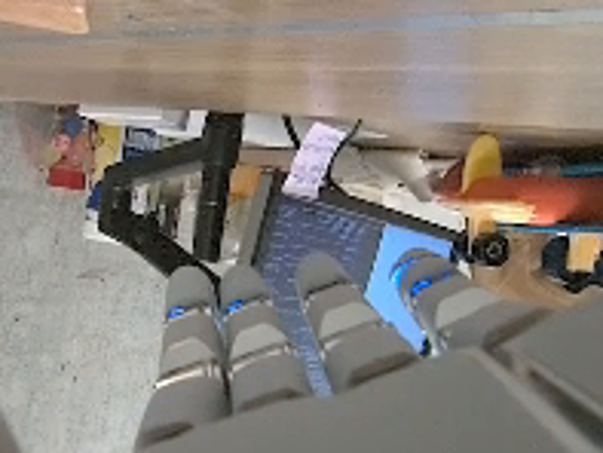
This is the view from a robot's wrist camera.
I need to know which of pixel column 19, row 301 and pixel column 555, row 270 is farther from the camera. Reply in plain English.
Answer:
Pixel column 19, row 301 sits farther back.
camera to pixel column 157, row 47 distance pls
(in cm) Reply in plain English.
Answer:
50.8 cm, roughly.
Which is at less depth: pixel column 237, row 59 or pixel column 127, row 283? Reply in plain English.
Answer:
It's pixel column 237, row 59.
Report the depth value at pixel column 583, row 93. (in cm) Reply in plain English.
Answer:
52.4 cm.
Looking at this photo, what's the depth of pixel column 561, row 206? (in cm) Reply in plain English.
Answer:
92.3 cm from the camera.
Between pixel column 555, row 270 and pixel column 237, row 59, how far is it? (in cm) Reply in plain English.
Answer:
roughly 69.6 cm
